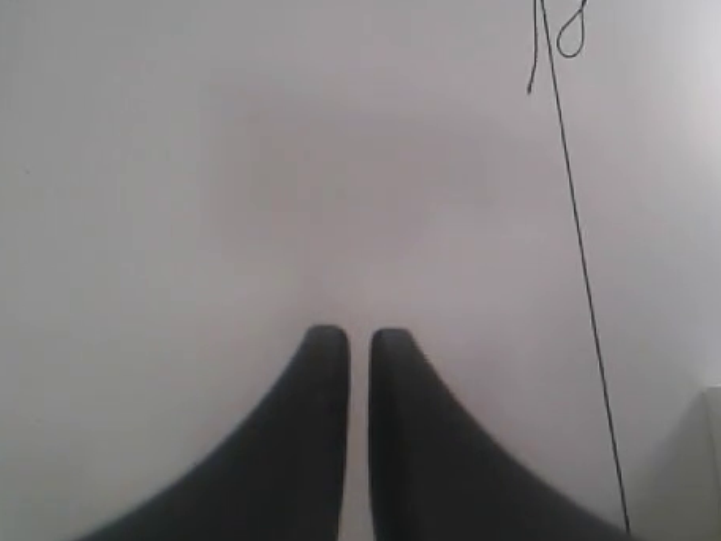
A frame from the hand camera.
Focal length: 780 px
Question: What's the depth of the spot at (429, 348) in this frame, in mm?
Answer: 899 mm.

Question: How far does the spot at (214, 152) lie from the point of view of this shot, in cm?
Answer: 74.3 cm.

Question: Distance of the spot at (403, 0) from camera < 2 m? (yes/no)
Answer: Yes.

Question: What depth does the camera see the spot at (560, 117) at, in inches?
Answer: 43.0 in.

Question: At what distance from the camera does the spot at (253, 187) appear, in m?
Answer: 0.766 m.

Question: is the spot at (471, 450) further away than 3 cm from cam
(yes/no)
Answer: Yes.

